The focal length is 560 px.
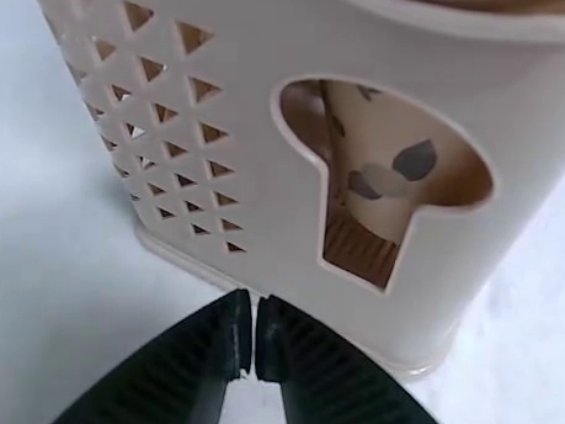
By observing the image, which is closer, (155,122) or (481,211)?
(481,211)

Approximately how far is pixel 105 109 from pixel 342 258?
8.5 centimetres

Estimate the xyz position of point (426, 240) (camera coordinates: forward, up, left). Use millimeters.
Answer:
(136, -7, -35)

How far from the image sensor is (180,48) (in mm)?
129

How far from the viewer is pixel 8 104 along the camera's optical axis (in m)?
0.292

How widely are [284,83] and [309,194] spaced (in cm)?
3.7

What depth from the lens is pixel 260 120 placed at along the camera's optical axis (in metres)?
0.134

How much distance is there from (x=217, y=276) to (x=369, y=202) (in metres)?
0.096

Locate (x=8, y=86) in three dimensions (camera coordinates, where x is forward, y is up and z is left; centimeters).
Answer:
(29.9, 6.6, 14.6)

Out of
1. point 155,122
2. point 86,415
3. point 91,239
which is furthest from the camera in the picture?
point 91,239

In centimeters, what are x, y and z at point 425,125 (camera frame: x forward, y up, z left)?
(11.3, 1.7, -2.8)

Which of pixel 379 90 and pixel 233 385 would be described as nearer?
pixel 379 90

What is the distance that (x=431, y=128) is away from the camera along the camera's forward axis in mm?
113

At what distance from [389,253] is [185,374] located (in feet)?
0.258

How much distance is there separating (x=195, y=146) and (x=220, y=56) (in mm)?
40

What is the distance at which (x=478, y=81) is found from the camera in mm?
93

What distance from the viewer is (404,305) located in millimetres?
168

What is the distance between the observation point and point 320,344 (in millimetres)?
117

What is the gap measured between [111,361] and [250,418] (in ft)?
0.192

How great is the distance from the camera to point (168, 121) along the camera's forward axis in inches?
6.15

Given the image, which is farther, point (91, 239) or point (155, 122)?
point (91, 239)

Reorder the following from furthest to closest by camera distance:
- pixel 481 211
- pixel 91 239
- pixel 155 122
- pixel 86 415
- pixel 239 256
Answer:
1. pixel 91 239
2. pixel 239 256
3. pixel 155 122
4. pixel 481 211
5. pixel 86 415

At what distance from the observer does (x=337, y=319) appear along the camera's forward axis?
0.200 metres
